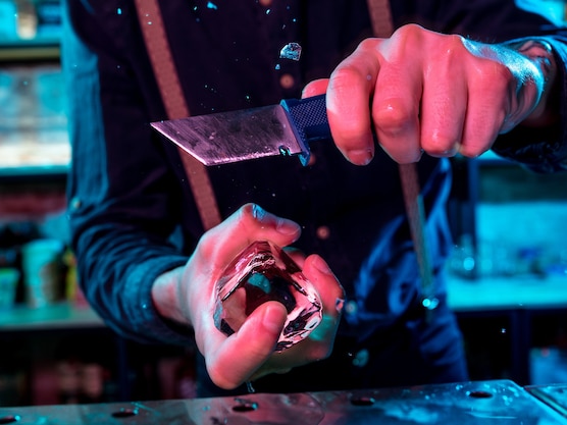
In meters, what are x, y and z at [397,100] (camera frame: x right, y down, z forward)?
(0.06, -0.06, 0.30)

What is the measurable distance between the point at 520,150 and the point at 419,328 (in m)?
0.30

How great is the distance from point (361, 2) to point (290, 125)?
0.31 metres

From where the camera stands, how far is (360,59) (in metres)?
0.32

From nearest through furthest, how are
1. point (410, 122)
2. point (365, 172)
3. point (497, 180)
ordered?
point (410, 122)
point (365, 172)
point (497, 180)

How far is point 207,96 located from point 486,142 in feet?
0.50

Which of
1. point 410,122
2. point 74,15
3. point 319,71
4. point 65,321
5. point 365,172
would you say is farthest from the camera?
point 65,321

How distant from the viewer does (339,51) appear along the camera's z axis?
1.46ft

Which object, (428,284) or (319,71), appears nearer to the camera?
(319,71)

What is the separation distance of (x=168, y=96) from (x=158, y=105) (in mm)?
13

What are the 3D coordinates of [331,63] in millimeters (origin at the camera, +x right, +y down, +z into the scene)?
(29, -90, 371)

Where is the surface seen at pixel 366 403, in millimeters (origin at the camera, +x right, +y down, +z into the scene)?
(56, 128, 411)

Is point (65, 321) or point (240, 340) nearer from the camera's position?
point (240, 340)

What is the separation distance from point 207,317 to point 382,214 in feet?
1.07

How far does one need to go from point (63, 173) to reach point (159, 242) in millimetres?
1082

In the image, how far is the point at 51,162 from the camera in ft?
5.43

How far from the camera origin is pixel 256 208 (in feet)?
1.06

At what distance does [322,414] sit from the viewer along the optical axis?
0.39m

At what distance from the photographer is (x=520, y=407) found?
389 millimetres

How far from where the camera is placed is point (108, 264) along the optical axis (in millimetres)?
625

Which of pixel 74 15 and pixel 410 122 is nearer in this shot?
pixel 410 122

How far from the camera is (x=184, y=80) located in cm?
36

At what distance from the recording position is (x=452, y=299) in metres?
1.43
